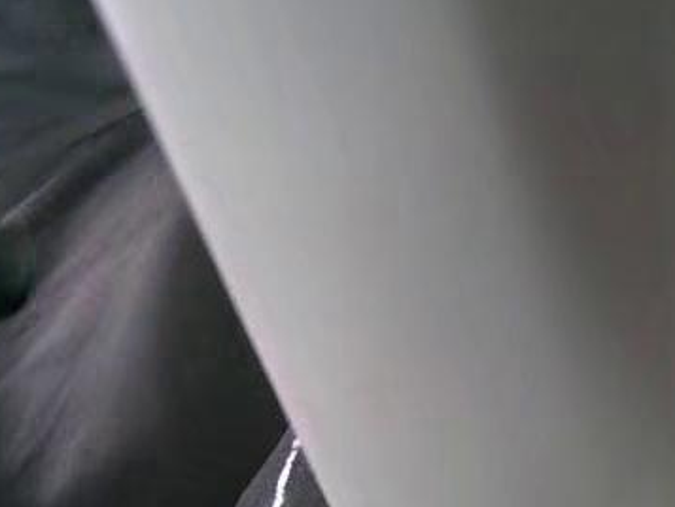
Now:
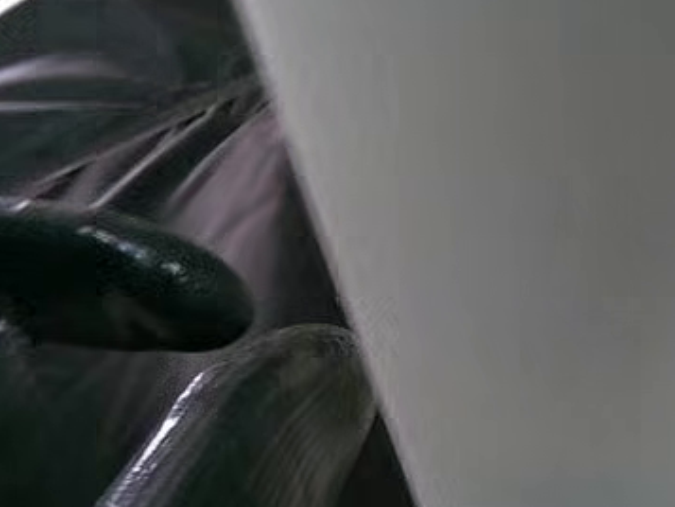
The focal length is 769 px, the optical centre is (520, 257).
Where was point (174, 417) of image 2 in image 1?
on the gripper
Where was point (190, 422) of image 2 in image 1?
on the gripper
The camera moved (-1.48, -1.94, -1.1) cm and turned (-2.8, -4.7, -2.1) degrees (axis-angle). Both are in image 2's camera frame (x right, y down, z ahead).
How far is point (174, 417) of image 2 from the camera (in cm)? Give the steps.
In image 1: it moves with the camera, so can't triangulate
Estimated depth ≈ 7.5 cm
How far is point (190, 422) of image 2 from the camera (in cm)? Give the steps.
In image 1: it moves with the camera, so can't triangulate
Estimated depth ≈ 7.0 cm
